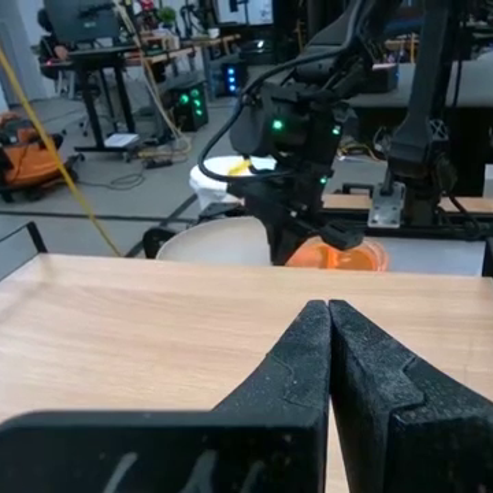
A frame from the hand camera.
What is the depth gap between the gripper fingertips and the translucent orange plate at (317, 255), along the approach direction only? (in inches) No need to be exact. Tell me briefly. Something like 16 in.
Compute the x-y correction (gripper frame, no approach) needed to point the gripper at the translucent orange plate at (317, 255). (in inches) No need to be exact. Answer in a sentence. It's 1 in right and 5 in down.
